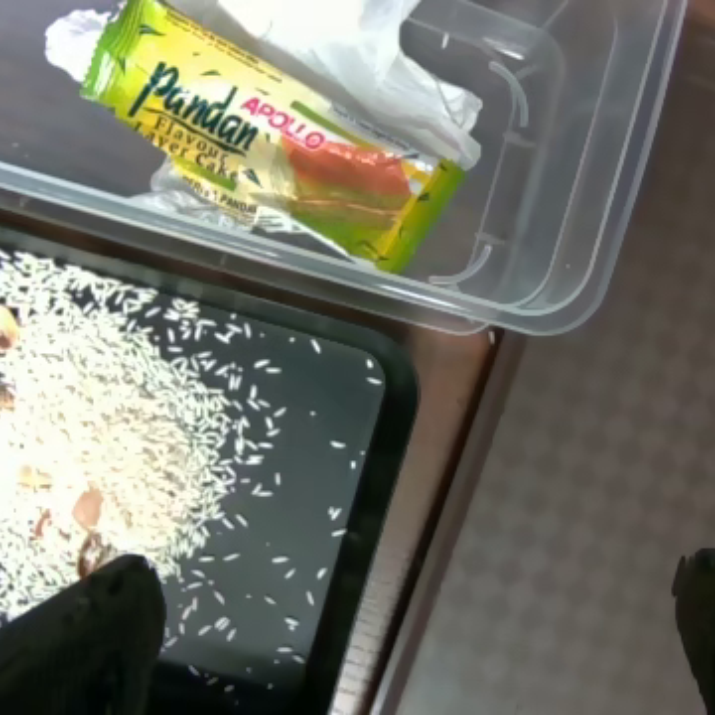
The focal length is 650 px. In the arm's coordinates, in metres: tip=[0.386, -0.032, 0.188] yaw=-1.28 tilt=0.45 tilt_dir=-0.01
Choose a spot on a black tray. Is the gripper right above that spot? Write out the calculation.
Black tray: at (346, 422)
Spot straight below the gripper: (349, 422)
Error right in the image ≈ -0.001 m
Error up in the image ≈ -0.001 m
Image right, in the arm's axes = (cos(yaw), sin(yaw)) = (cos(-1.28), sin(-1.28)) = (0.287, -0.958)
Image up, in the arm's axes = (-sin(yaw), cos(yaw)) = (0.958, 0.287)
Move = error right * image right + error up * image up = -0.001 * (0.287, -0.958) + (-0.001) * (0.958, 0.287) = (-0.001, 0.001) m
Goal = tip + move = (0.386, -0.032) + (-0.001, 0.001) = (0.385, -0.031) m
Length of the move = sqrt((-0.001)^2 + 0.001^2) = 0.001 m
Lined up (within 0.02 m)? 0.001 < 0.02, so yes
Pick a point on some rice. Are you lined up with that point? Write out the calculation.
Rice: at (54, 437)
Spot straight below the gripper: (349, 422)
Error right in the image ≈ -0.125 m
Error up in the image ≈ -0.006 m
Image right, in the arm's axes = (cos(yaw), sin(yaw)) = (cos(-1.28), sin(-1.28)) = (0.287, -0.958)
Image up, in the arm's axes = (-sin(yaw), cos(yaw)) = (0.958, 0.287)
Move = error right * image right + error up * image up = -0.125 * (0.287, -0.958) + (-0.006) * (0.958, 0.287) = (-0.042, 0.118) m
Goal = tip + move = (0.386, -0.032) + (-0.042, 0.118) = (0.344, 0.086) m
Length of the move = sqrt((-0.042)^2 + 0.118^2) = 0.125 m
Lined up (within 0.02 m)? 0.125 >= 0.02, so no
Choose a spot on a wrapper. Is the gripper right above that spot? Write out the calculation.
Wrapper: at (273, 140)
Spot straight below the gripper: (349, 422)
Error right in the image ≈ -0.032 m
Error up in the image ≈ 0.113 m
Image right, in the arm's axes = (cos(yaw), sin(yaw)) = (cos(-1.28), sin(-1.28)) = (0.287, -0.958)
Image up, in the arm's axes = (-sin(yaw), cos(yaw)) = (0.958, 0.287)
Move = error right * image right + error up * image up = -0.032 * (0.287, -0.958) + 0.113 * (0.958, 0.287) = (0.099, 0.063) m
Goal = tip + move = (0.386, -0.032) + (0.099, 0.063) = (0.485, 0.031) m
Length of the move = sqrt(0.099^2 + 0.063^2) = 0.117 m
Lined up (within 0.02 m)? 0.117 >= 0.02, so no
